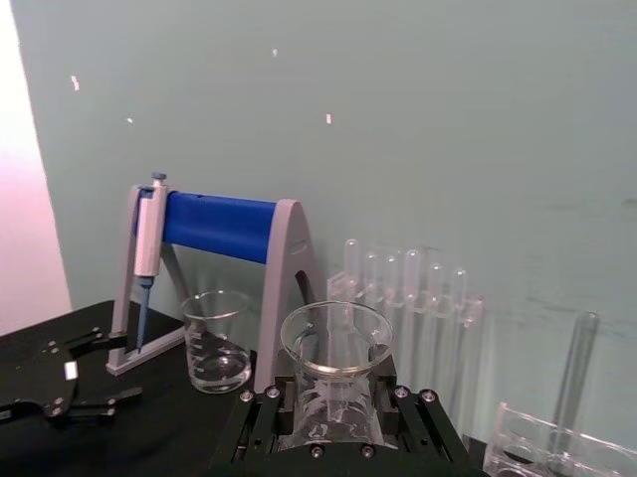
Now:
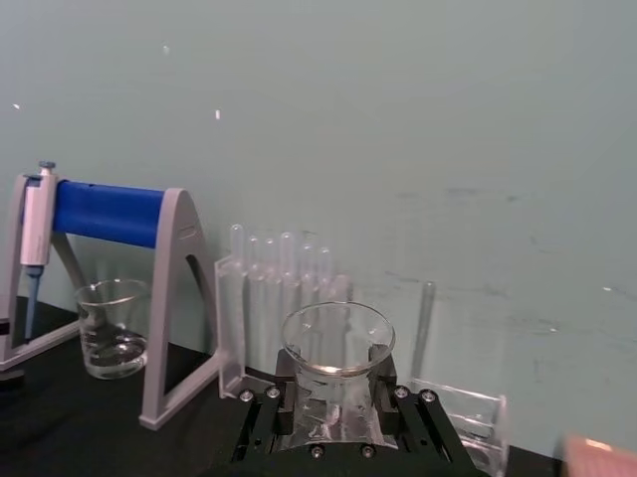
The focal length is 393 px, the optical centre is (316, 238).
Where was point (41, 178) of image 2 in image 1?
[153, 189]
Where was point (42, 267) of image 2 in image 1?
[152, 278]
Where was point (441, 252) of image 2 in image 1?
[609, 278]
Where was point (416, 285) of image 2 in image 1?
[569, 315]
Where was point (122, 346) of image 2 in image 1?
[224, 359]
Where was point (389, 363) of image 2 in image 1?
on the gripper
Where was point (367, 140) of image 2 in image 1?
[512, 142]
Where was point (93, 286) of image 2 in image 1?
[197, 297]
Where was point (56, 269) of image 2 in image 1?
[163, 281]
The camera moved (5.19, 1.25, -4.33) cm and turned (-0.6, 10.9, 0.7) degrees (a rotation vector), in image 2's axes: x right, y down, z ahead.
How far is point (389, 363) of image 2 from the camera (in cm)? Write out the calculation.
In image 1: it moves with the camera, so can't triangulate
Estimated depth ≈ 14.8 cm
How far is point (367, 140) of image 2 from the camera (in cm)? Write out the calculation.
In image 1: (512, 142)
Lens distortion: small
Corrected for the turn = (512, 142) rotated by (0.6, -10.9, -0.7) degrees = (425, 143)
Disparity in x = 425 - 367 = 58 px
Pixels from centre = 425 - 316 = 109 px
Depth = (focal length × move right - pixels from centre × move ahead) / disparity = (393 × 5.19 - 109 × (-4.33)) / 58 = (2039.67 - (-471.97)) / 58 = 2511.64 / 58 = 43.3 cm
